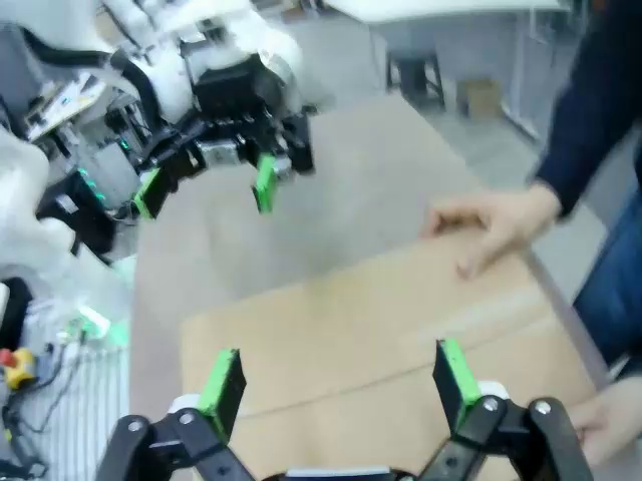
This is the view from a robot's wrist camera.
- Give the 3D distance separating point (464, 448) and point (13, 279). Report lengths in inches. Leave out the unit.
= 60.4
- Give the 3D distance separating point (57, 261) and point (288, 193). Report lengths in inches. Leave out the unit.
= 17.4
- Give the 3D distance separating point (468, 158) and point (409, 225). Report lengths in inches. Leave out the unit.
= 60.0
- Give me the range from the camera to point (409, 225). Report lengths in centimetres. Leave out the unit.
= 51.3
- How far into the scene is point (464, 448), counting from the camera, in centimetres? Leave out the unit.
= 7.8
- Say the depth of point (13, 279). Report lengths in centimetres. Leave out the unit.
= 102.0
